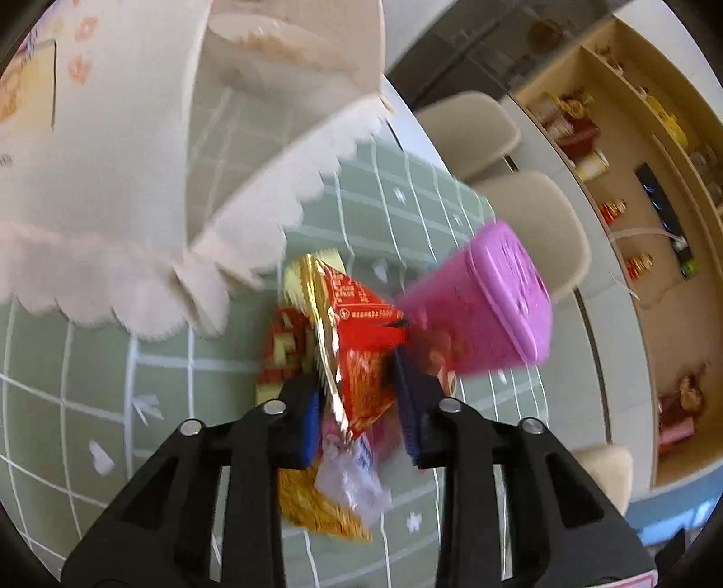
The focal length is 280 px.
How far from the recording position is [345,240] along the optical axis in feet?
0.66

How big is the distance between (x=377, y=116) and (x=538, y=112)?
103.4 centimetres

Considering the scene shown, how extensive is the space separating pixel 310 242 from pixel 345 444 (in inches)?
5.12

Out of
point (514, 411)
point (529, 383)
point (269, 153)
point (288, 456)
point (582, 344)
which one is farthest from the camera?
point (582, 344)

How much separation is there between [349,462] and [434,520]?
0.12 metres

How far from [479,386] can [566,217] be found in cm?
68.6

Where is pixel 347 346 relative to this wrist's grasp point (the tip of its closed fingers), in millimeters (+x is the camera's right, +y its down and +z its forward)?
(-4, -13, -27)

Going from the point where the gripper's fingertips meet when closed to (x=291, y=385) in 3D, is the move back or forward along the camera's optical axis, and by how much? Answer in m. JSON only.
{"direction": "back", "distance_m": 0.040}

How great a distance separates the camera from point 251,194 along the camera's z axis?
15.7cm

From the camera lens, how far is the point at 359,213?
223 millimetres

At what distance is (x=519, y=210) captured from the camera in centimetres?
68.5

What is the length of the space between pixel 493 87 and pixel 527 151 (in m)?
0.38

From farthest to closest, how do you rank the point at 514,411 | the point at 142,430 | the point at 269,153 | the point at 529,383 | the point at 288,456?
1. the point at 529,383
2. the point at 514,411
3. the point at 269,153
4. the point at 142,430
5. the point at 288,456

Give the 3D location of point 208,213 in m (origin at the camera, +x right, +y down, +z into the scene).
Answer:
(-0.086, -0.043, 0.139)

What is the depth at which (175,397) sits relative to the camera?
0.337 ft

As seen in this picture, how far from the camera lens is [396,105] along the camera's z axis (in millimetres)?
405

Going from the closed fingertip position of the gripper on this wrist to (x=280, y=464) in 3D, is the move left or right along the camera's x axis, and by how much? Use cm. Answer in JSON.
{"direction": "left", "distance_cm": 2.1}

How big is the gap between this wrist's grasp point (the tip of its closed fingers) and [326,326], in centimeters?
3.8

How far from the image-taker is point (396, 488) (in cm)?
14.2

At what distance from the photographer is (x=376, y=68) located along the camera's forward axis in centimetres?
30.1

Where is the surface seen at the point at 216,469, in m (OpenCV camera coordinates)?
(-0.041, 0.052, 0.060)

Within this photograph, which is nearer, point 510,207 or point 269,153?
point 269,153

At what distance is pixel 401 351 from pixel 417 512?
132 millimetres

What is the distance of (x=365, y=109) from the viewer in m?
0.29

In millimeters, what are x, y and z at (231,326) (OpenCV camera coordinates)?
(-66, 19, 133)

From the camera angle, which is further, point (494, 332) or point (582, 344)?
point (582, 344)

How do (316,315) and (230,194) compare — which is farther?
(230,194)
